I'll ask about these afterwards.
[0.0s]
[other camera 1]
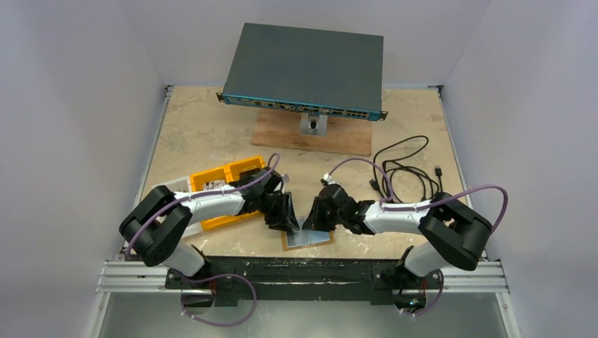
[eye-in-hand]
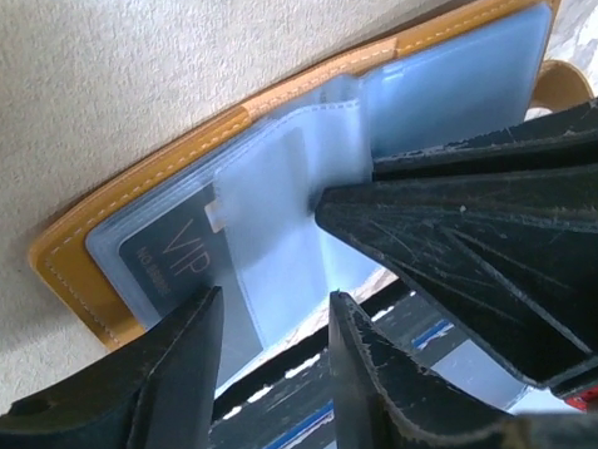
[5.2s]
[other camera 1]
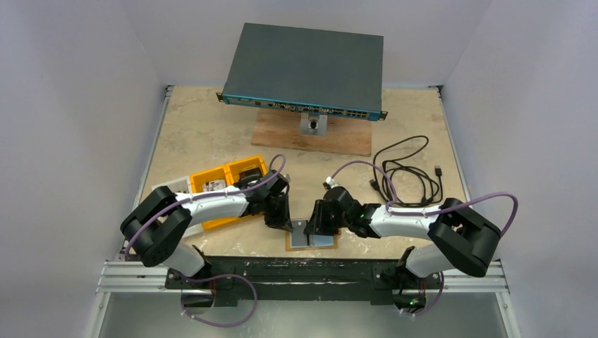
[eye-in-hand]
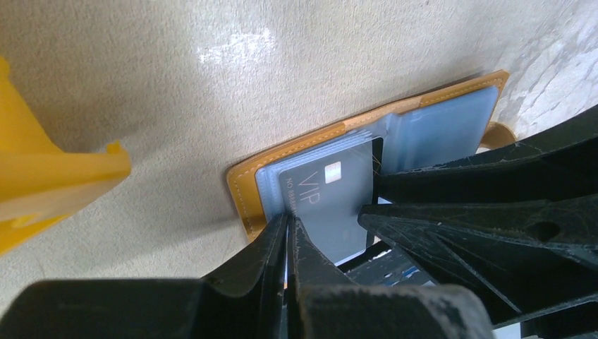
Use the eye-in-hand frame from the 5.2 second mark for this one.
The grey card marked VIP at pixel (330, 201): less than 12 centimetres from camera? No
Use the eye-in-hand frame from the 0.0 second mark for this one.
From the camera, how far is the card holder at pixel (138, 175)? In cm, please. 11.8 centimetres
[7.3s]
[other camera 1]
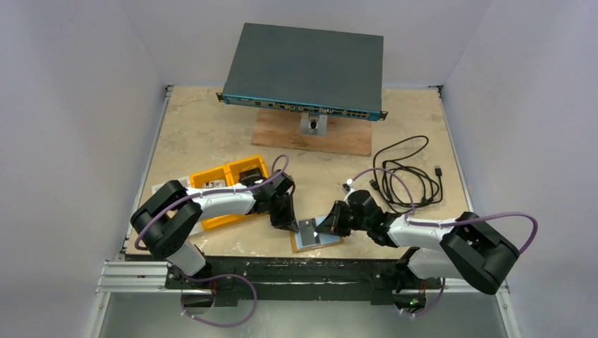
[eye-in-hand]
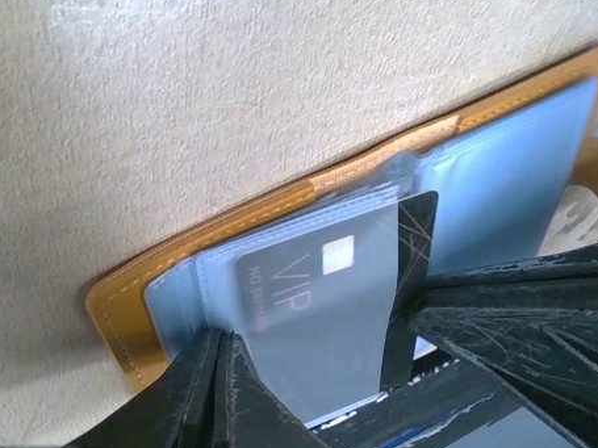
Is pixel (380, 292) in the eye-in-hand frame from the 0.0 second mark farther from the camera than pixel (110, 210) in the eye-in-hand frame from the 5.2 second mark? Yes
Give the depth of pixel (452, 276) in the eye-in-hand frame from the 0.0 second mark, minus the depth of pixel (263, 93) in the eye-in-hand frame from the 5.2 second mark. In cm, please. 3.4 centimetres
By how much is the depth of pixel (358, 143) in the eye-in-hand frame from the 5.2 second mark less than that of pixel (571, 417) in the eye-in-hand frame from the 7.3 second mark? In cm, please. 2.5 centimetres
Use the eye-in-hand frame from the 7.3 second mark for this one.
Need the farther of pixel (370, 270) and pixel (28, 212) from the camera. Pixel (370, 270)
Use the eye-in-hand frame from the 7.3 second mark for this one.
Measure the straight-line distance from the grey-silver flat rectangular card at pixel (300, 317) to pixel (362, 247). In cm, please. 2.5 centimetres
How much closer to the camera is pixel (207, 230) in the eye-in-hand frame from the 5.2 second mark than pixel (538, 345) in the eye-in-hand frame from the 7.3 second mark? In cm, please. 2.1 centimetres
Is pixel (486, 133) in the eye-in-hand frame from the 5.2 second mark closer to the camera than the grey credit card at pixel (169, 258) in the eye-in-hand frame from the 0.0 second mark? No
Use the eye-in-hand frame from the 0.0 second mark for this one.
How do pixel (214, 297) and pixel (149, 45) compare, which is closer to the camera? Pixel (149, 45)
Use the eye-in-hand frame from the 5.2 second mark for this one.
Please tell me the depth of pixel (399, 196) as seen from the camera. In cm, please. 16.8 centimetres
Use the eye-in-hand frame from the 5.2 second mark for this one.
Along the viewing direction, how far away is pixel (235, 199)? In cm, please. 13.1 centimetres
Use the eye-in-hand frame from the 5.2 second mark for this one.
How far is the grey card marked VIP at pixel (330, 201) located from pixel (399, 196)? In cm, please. 4.2 centimetres
